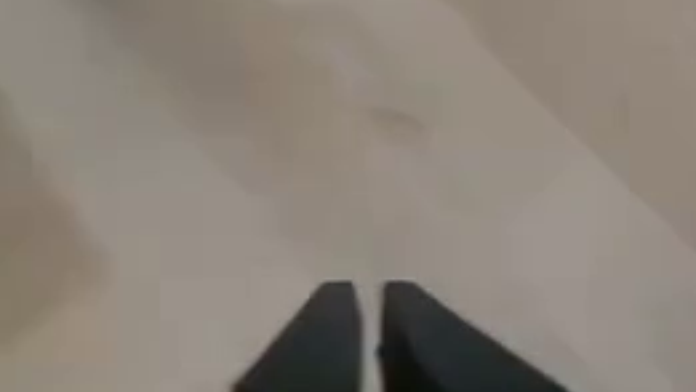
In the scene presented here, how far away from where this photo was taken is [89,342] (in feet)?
0.849

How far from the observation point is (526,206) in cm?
26.2

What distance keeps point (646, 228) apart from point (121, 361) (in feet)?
0.526

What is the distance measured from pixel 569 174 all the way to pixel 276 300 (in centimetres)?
9.6

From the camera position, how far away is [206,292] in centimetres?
26.1

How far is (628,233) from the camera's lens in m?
0.257

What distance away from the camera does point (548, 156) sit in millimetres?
267

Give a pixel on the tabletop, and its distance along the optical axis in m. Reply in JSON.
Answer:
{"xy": [556, 28], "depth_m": 0.280}

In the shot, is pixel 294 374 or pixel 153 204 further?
pixel 153 204

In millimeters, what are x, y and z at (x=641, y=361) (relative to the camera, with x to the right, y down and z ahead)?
(81, 46, 246)

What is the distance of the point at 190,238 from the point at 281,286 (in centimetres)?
3.3

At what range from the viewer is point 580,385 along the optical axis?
245mm

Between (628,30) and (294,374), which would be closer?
(294,374)

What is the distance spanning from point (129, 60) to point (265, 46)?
0.047 meters

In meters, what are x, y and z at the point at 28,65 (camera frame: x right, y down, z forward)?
(-0.111, -0.045, 0.291)

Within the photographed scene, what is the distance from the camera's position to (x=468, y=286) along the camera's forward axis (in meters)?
0.256

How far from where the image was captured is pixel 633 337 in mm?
248

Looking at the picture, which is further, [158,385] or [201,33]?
[201,33]
